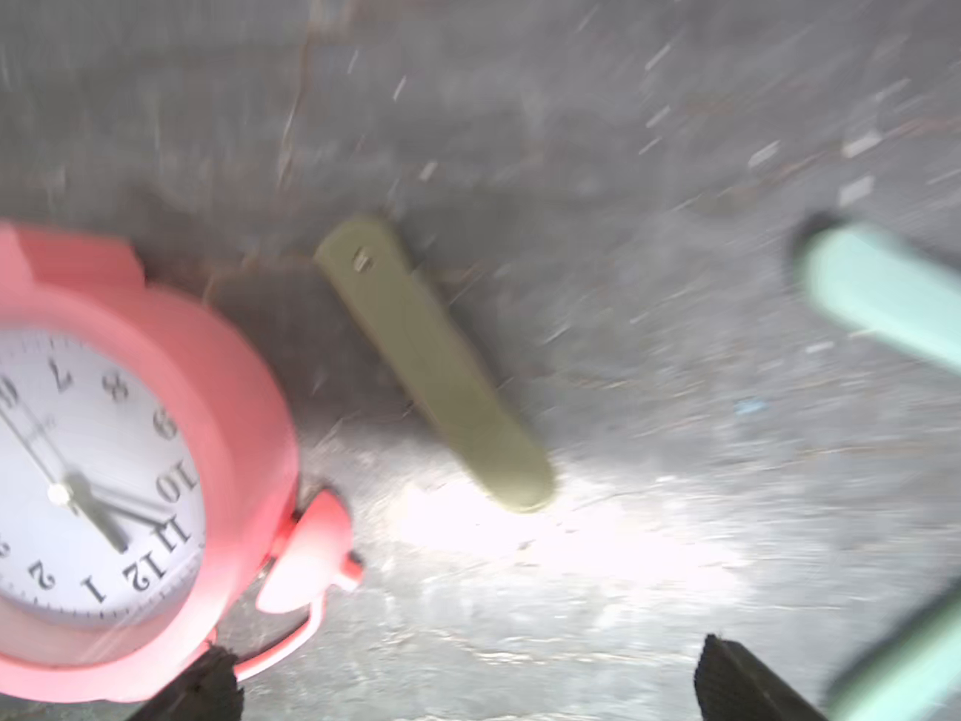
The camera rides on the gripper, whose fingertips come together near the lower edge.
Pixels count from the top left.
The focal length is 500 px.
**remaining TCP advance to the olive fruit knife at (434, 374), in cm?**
7.7cm.

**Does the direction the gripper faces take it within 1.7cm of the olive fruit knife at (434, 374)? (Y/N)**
N.

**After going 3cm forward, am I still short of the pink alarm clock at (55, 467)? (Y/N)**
Y.

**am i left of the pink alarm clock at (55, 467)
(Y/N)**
N.

